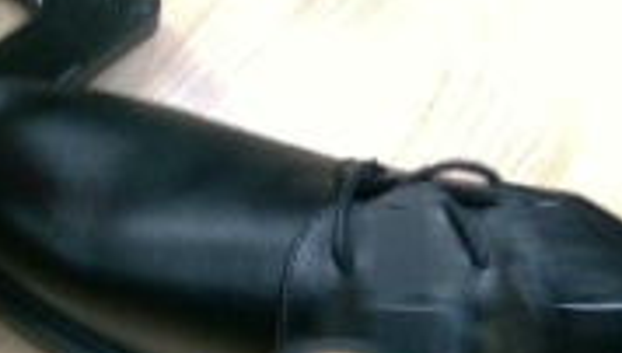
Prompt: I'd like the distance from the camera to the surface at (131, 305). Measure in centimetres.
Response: about 21.1 cm

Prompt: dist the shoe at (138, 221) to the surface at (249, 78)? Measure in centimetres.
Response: about 13.4 cm

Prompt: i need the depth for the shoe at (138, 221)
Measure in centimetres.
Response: about 21.0 cm

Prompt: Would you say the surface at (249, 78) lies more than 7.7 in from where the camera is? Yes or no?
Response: yes

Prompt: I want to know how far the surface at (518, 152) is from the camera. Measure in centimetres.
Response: about 35.3 cm

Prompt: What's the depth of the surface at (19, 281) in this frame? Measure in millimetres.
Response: about 223 mm

